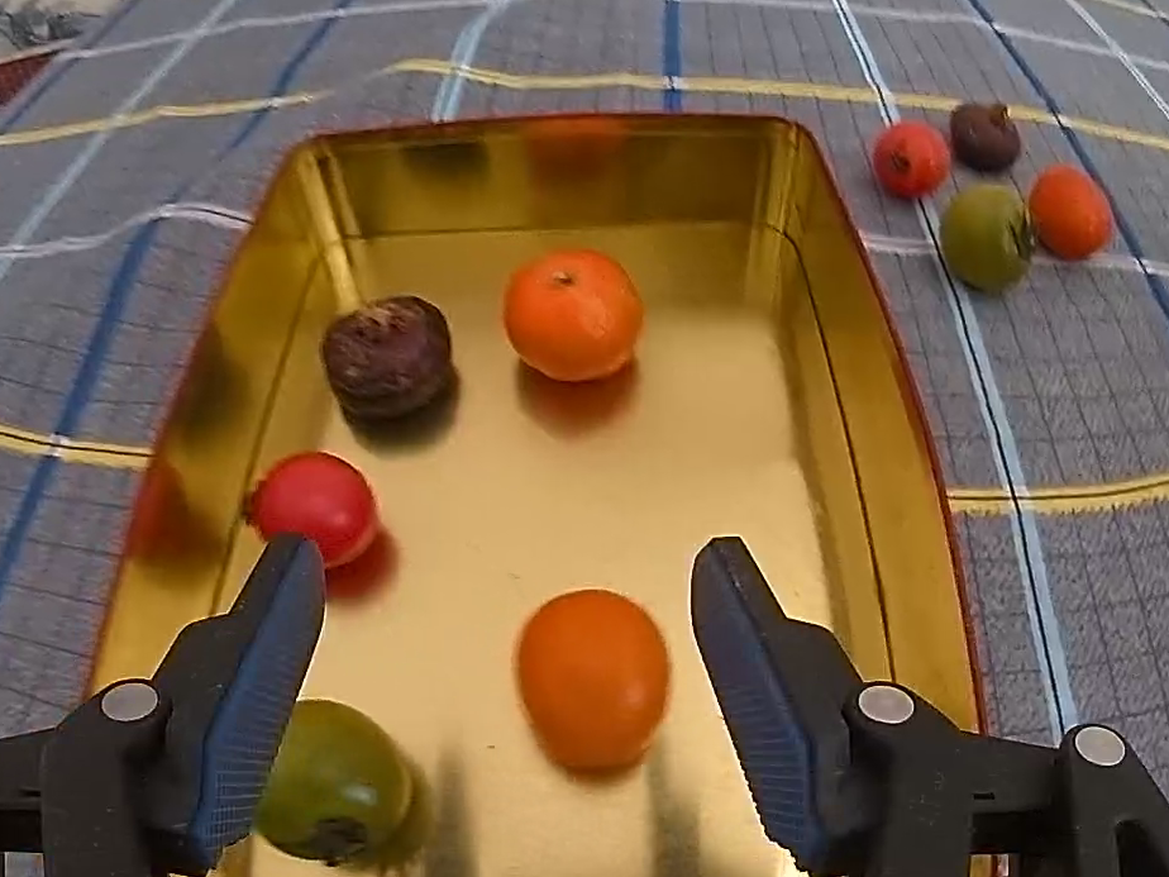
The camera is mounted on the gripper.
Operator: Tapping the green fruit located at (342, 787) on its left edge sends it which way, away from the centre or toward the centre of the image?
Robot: toward the centre
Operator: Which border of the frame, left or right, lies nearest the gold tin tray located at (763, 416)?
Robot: right
